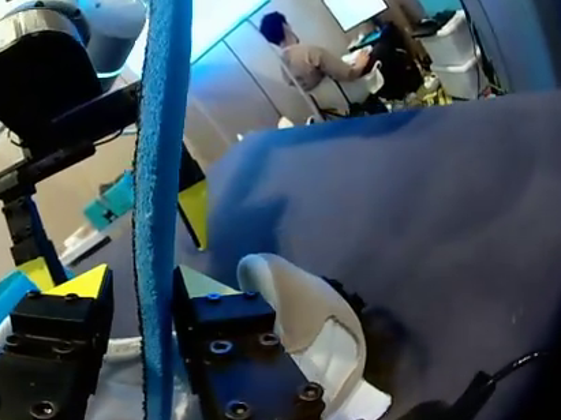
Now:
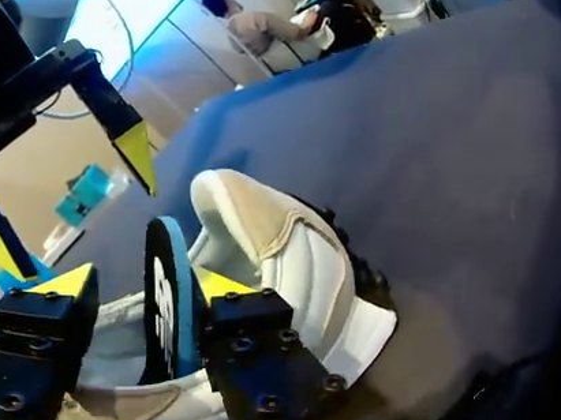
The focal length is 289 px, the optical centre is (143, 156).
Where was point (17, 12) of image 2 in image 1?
[86, 31]
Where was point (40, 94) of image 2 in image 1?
[104, 129]
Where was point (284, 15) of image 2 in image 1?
[337, 52]
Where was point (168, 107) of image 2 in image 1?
[211, 128]
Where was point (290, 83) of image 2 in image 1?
[335, 135]
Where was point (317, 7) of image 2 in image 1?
[370, 48]
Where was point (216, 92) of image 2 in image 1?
[261, 122]
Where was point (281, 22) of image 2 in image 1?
[334, 60]
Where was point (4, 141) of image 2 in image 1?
[60, 166]
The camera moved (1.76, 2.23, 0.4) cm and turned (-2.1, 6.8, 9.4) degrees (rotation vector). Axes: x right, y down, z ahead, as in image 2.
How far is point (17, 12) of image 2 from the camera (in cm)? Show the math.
Match in image 1: (86, 31)
Lens distortion: too large to triangulate
Estimated depth ≈ 21.7 cm
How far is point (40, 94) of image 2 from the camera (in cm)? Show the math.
Match in image 1: (104, 129)
Lens distortion: too large to triangulate
Estimated depth ≈ 17.6 cm
